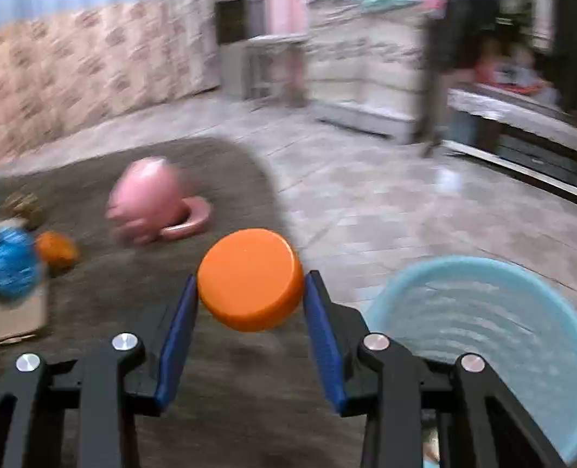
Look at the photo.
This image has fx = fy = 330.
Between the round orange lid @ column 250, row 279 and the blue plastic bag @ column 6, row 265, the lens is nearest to the round orange lid.
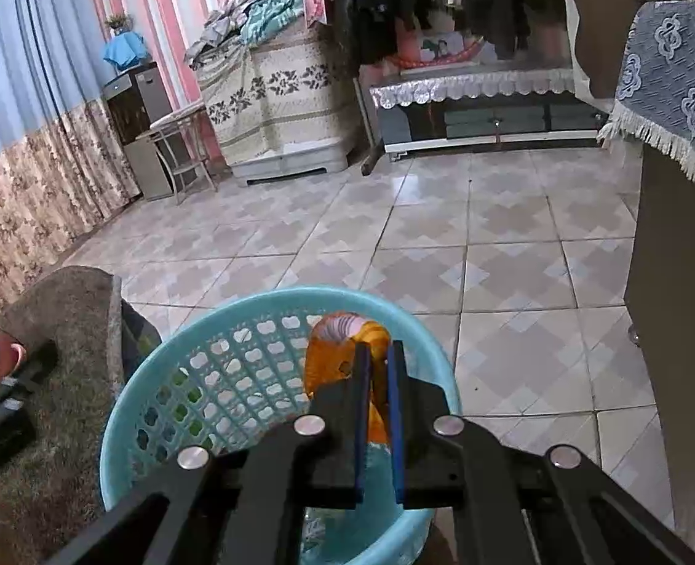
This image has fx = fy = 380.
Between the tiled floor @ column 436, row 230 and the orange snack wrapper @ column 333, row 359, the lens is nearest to the orange snack wrapper.
